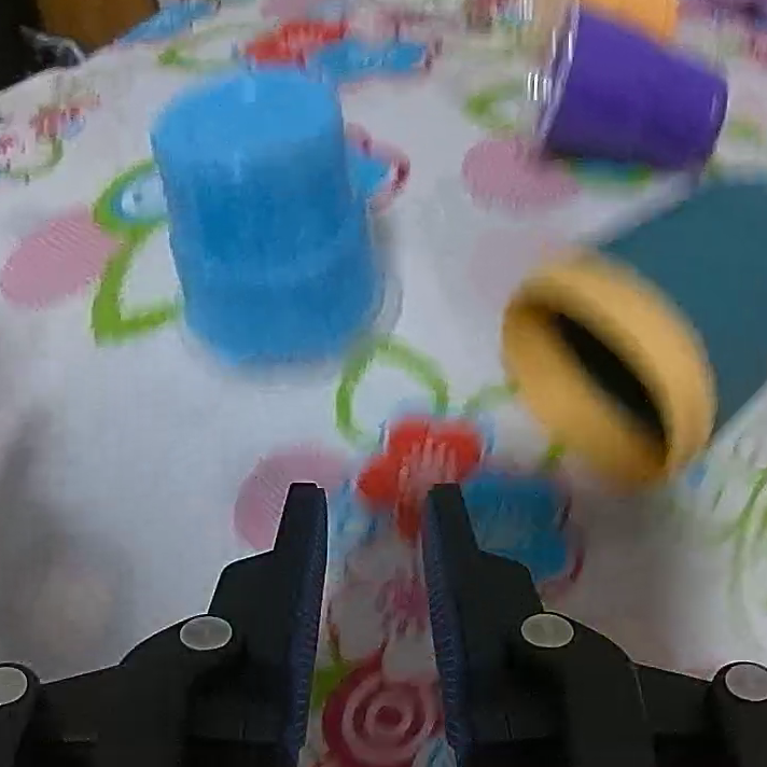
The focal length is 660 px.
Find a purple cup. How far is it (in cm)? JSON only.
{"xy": [624, 98], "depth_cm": 23.2}
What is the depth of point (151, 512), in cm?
18.2
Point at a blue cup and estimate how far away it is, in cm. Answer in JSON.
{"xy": [265, 210], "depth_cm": 16.5}
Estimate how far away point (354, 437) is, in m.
0.195
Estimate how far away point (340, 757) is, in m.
0.136
